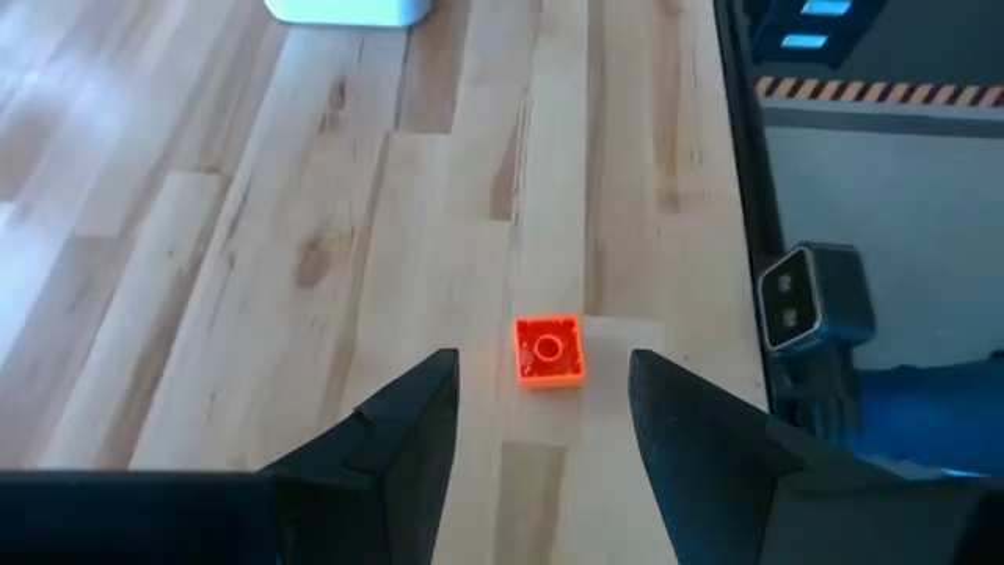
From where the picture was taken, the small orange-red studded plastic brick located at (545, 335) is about 25.0 centimetres away.
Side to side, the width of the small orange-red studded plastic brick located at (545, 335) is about 3.2 centimetres.
